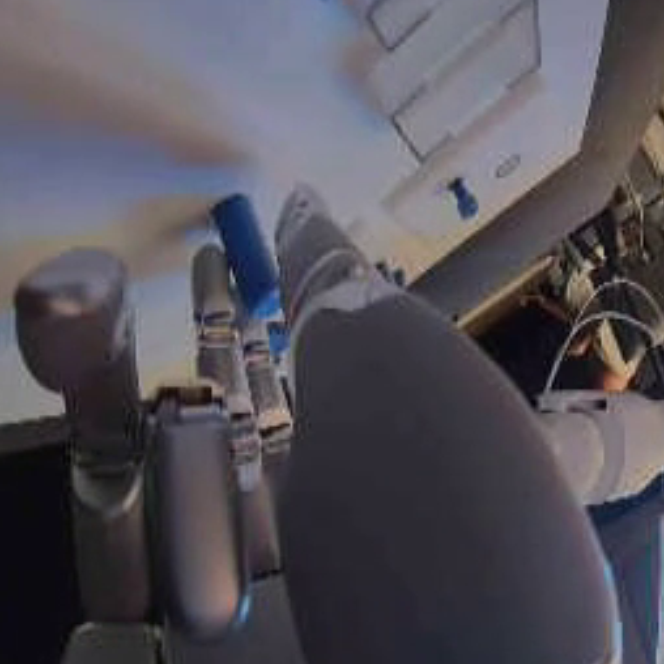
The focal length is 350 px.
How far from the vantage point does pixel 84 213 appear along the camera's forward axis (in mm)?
103

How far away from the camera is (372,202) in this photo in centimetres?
19.7

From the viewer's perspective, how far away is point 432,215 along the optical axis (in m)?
0.242

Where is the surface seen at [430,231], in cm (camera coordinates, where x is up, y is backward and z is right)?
(6.4, -26.7, 7.7)

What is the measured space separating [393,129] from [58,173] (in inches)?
5.34

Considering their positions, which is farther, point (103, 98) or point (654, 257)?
point (654, 257)

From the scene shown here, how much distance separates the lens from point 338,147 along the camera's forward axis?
0.149 metres

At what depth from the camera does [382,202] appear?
201 millimetres

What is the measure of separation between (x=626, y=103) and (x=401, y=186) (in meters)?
0.252

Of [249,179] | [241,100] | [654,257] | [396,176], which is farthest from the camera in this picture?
[654,257]

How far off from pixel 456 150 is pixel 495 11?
0.087m

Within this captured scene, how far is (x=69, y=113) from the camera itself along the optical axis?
0.250 feet

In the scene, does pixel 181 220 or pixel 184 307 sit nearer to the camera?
pixel 181 220

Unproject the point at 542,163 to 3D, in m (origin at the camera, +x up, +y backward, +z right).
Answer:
(0.117, -0.256, 0.177)

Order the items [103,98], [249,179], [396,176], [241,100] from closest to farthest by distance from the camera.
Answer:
[103,98] < [241,100] < [249,179] < [396,176]

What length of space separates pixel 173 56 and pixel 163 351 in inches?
6.64

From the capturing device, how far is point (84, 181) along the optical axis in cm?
9.5

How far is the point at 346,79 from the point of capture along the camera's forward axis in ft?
0.393

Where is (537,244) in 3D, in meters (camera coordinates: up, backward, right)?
(0.116, -0.502, 0.327)

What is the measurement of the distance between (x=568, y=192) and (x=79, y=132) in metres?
0.473

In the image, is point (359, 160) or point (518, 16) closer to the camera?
point (518, 16)

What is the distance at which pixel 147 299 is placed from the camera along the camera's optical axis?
161 millimetres
